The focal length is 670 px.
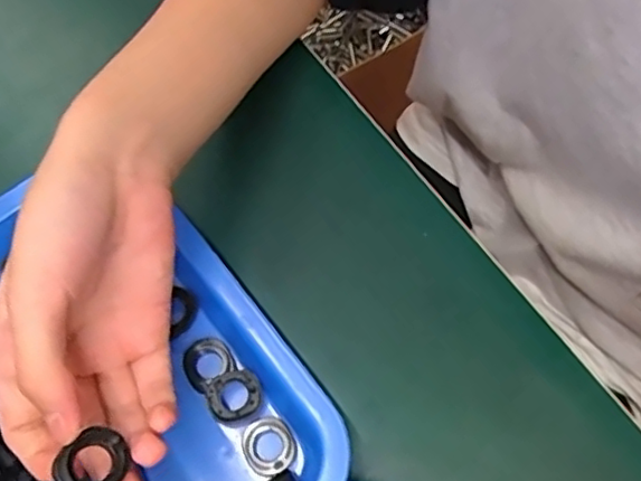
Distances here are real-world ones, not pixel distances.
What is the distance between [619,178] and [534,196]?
0.11 meters

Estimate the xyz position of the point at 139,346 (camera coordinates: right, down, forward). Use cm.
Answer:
(-7.7, 4.5, 28.9)

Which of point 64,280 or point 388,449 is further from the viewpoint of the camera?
point 388,449

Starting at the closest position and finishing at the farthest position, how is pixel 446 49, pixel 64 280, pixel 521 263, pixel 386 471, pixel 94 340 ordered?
pixel 64 280
pixel 94 340
pixel 386 471
pixel 446 49
pixel 521 263

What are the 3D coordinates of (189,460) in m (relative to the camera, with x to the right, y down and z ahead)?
(-0.063, 0.105, 0.325)

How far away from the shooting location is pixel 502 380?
32.3cm

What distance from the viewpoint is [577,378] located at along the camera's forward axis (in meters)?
0.31

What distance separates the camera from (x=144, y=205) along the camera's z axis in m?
0.28

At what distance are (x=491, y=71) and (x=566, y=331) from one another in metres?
0.21

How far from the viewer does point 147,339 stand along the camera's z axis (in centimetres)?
29.0

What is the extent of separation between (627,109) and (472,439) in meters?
0.17

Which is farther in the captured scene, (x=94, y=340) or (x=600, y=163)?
(x=600, y=163)

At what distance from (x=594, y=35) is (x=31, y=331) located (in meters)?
0.26

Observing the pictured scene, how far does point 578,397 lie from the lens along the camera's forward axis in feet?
1.02

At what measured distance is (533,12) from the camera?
32.8cm

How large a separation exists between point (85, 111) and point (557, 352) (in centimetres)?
24.0

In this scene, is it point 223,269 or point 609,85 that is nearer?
point 609,85

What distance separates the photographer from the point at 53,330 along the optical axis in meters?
0.24

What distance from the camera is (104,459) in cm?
26.4

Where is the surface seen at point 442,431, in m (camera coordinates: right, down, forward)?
(0.059, 0.092, 0.322)

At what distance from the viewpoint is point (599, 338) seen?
48.2 cm

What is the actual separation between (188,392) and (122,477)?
3.42 inches

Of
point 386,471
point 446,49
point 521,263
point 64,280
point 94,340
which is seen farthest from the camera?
point 521,263
